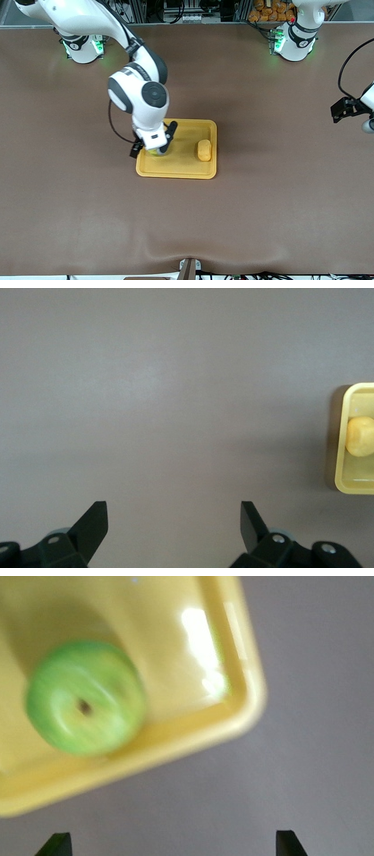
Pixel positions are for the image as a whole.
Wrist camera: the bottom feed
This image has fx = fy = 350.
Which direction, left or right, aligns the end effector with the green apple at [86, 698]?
Left for the green apple at [86, 698].
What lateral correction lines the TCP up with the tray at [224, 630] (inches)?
Approximately 1.3 in right.
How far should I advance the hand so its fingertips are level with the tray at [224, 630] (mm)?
Still 117 mm.
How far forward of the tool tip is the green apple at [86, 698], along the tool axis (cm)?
6.0 cm ahead.
